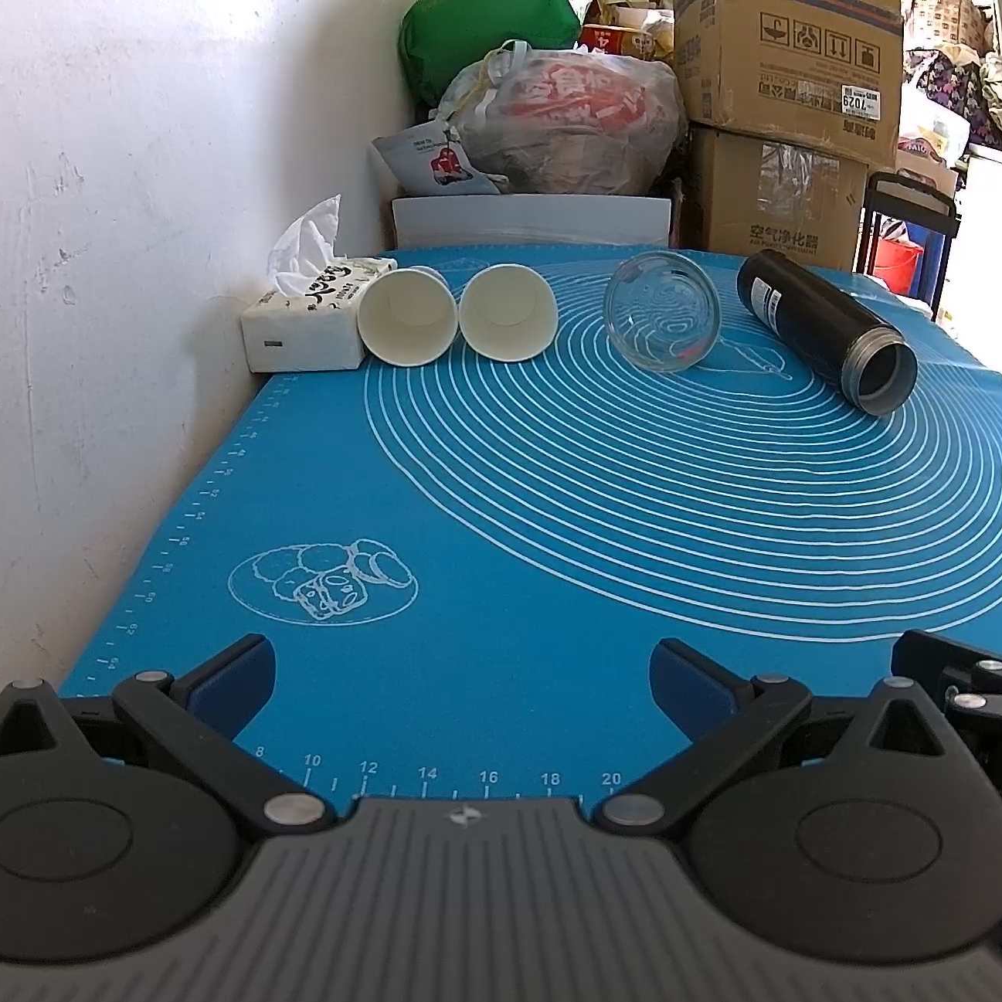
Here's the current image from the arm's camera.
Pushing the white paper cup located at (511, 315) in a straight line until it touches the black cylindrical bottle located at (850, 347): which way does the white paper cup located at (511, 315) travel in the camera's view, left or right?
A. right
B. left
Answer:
A. right
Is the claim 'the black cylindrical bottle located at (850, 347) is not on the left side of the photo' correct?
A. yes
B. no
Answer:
A. yes
